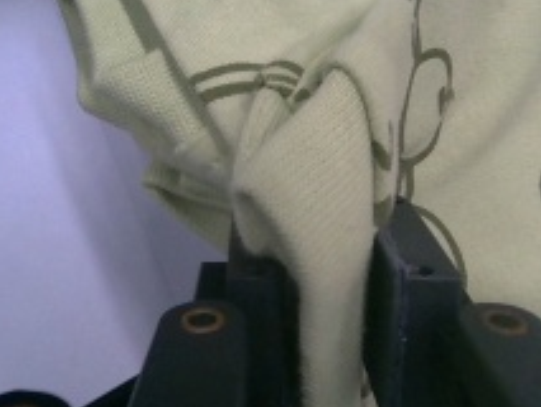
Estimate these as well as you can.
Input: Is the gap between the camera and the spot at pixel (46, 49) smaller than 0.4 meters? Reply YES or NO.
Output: YES
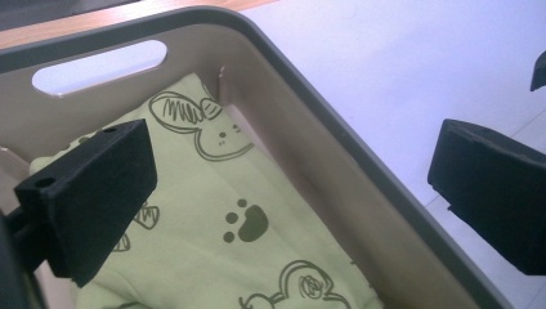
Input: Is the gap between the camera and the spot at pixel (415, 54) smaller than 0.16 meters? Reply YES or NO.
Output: NO
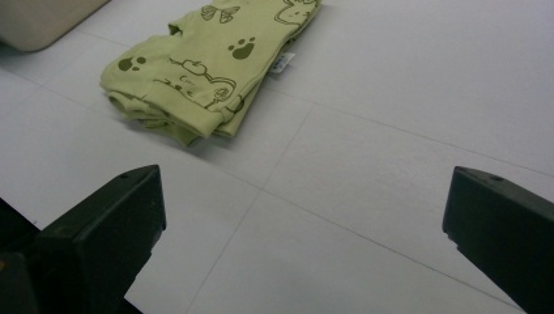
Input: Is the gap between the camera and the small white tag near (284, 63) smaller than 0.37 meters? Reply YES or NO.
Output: YES
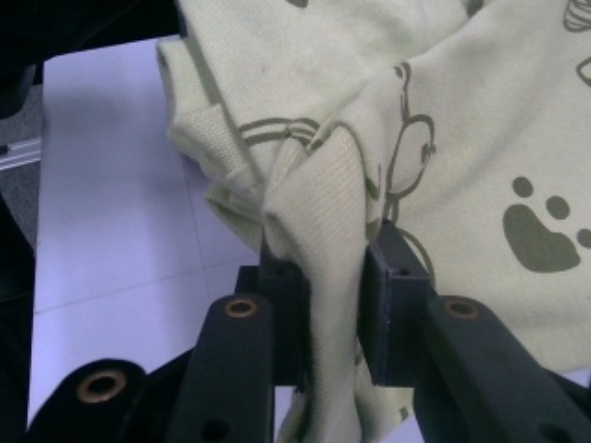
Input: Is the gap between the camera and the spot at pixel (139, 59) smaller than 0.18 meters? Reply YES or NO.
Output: NO
